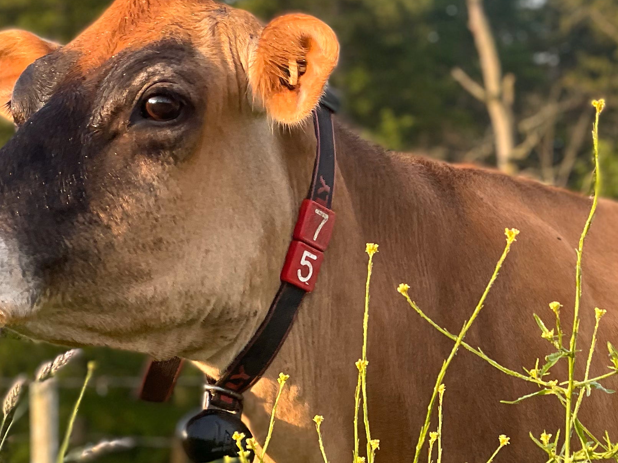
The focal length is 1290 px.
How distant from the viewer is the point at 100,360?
81.1 ft

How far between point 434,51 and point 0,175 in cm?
3207

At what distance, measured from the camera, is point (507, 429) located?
8.71ft

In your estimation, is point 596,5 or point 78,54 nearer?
point 78,54

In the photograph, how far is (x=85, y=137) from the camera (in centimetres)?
259

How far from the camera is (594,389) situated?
2.79 metres

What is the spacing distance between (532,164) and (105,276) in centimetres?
3073

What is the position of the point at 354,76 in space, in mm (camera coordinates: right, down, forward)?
(1036, -3486, 29029)

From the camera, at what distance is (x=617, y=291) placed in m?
3.06

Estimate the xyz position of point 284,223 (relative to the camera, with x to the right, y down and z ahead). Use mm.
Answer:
(-50, -18, 2758)

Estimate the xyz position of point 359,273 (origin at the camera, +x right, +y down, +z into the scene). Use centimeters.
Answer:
(11, 9, 284)

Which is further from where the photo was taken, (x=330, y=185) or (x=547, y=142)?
(x=547, y=142)

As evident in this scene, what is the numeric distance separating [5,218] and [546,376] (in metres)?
1.09

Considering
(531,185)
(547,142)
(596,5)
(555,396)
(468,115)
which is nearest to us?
(555,396)

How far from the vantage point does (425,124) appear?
30.0 meters

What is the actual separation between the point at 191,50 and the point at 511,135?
57.1 feet

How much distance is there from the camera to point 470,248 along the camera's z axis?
2947 millimetres

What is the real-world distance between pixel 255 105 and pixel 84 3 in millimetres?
24002

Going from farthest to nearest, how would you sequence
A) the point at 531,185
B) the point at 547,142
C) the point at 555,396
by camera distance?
1. the point at 547,142
2. the point at 531,185
3. the point at 555,396

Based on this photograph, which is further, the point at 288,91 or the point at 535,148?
the point at 535,148

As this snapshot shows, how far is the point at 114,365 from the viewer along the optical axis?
27710mm

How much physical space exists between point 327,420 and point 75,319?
1.85 feet

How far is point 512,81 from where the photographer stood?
19894 millimetres
